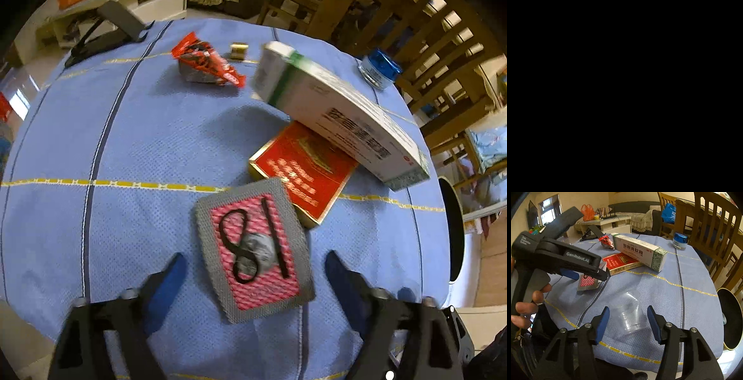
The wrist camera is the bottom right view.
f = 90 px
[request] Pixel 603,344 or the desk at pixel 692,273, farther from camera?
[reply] That's the desk at pixel 692,273.
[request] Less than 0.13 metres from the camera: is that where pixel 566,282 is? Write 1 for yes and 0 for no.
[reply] 0
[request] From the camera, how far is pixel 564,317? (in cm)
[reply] Maybe 13.4 centimetres.
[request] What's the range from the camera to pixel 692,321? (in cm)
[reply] About 11.9 centimetres.
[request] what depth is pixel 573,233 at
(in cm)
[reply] It's roughly 232.1 centimetres from the lens.
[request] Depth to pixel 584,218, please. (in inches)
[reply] The camera is 51.2 inches from pixel 584,218.
